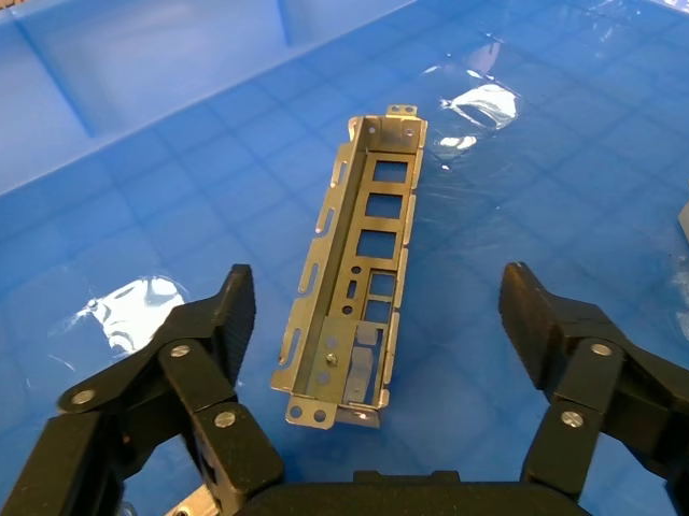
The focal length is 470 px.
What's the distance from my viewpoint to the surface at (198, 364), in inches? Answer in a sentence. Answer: The surface at (198, 364) lies at roughly 4.2 inches from the camera.
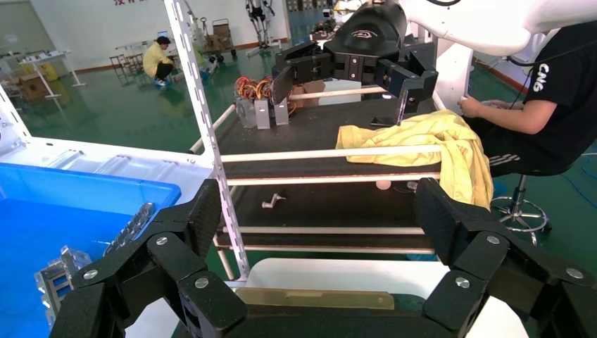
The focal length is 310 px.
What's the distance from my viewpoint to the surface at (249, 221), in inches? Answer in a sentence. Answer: The surface at (249, 221) lies at roughly 57.5 inches from the camera.
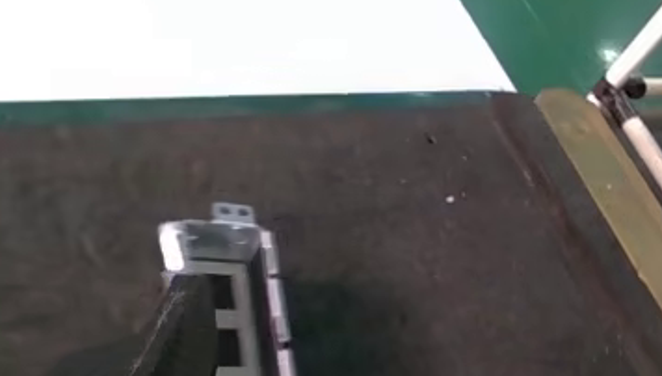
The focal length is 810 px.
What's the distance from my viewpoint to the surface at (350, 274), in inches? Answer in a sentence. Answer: The surface at (350, 274) lies at roughly 11.3 inches from the camera.
